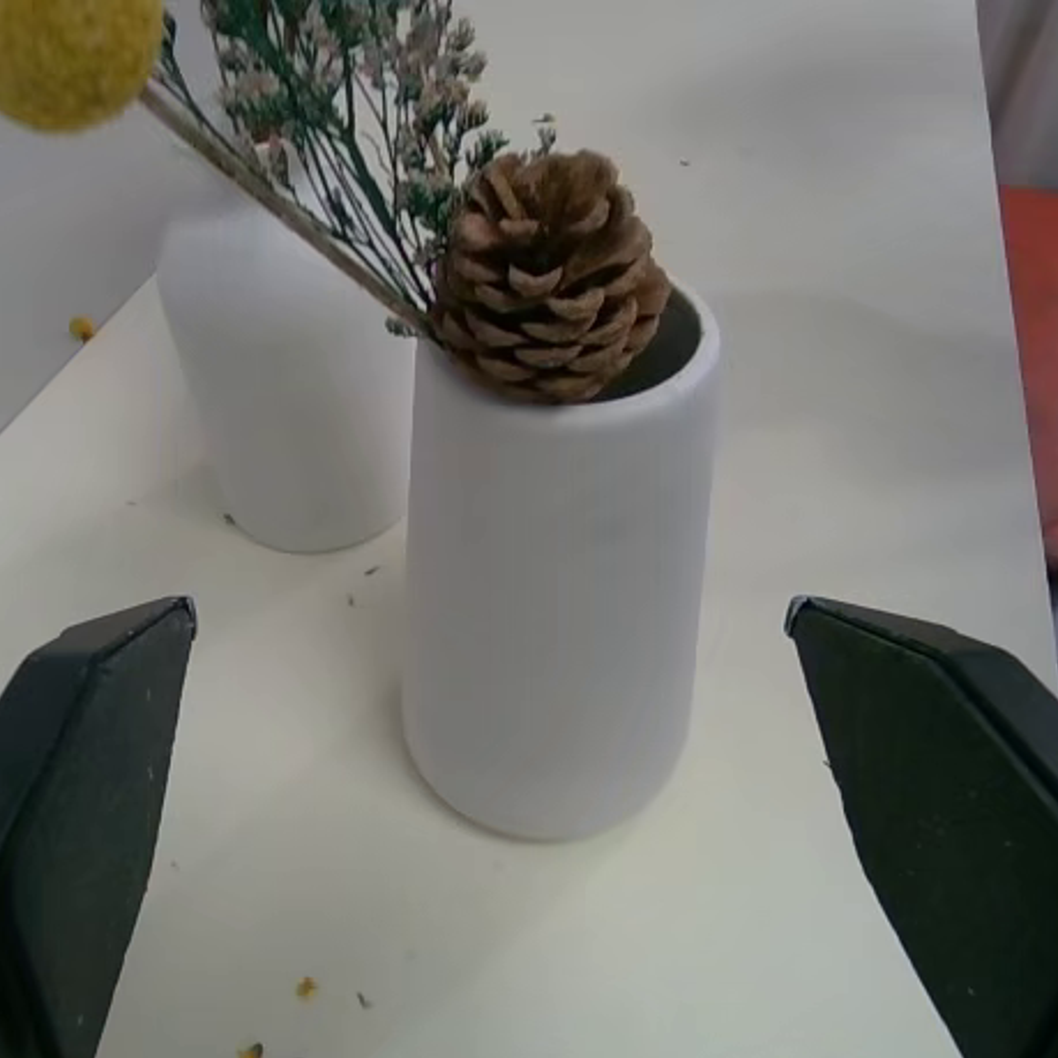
the cone at 552,286 width estimate (centimetres):
3
